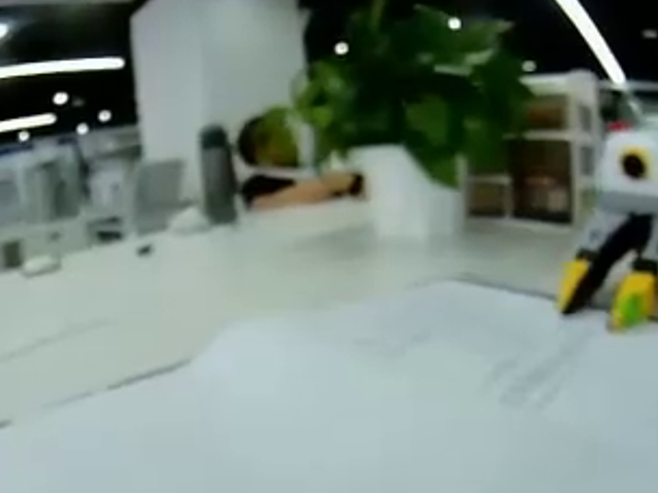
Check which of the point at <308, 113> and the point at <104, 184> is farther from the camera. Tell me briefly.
The point at <104, 184>, I'd say.
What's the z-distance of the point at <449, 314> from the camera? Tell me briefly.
0.302 m, roughly.
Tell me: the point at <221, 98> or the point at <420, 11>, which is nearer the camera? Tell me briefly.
Closer: the point at <420, 11>
